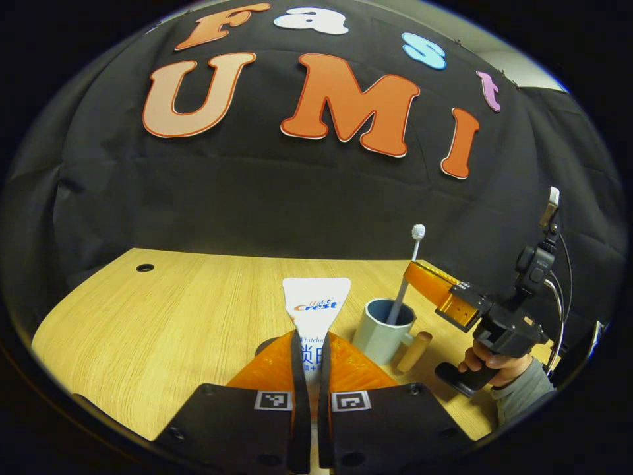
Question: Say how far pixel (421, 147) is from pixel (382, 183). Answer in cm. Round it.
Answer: 20

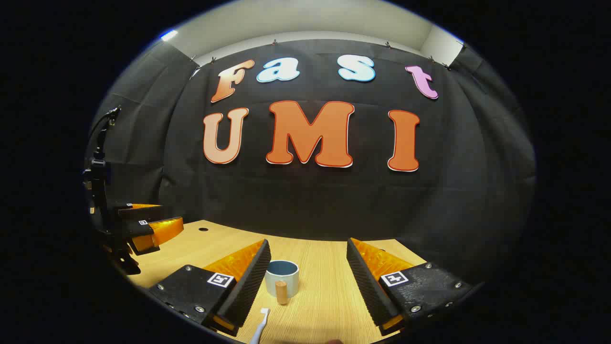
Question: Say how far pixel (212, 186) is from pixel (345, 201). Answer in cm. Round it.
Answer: 64

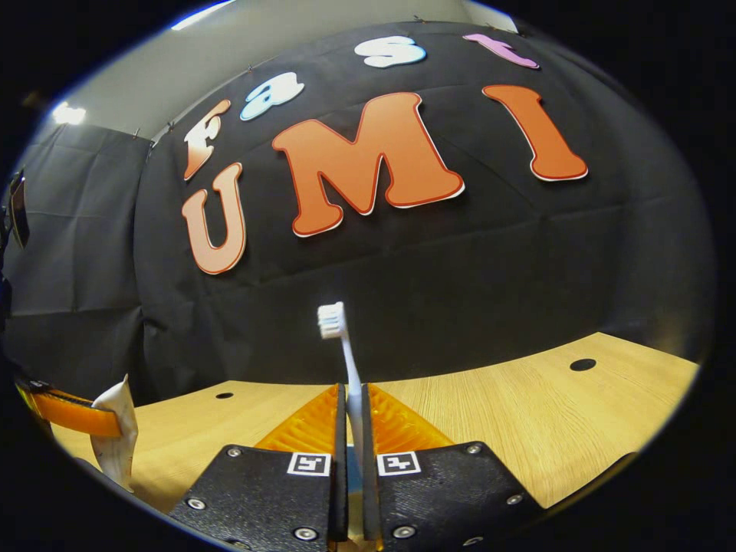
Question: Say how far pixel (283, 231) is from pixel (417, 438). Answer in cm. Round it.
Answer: 49

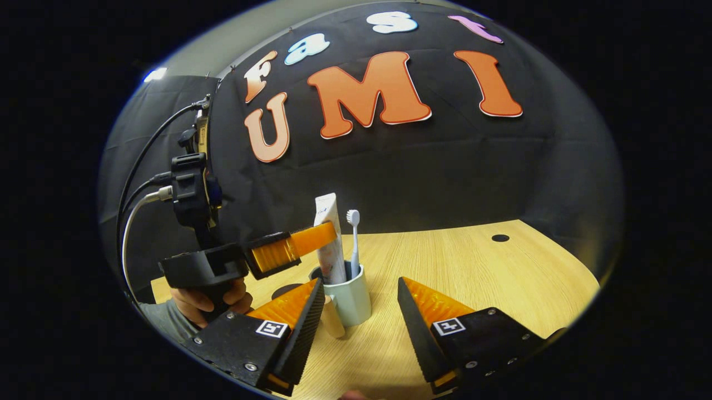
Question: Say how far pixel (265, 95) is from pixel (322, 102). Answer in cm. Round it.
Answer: 29

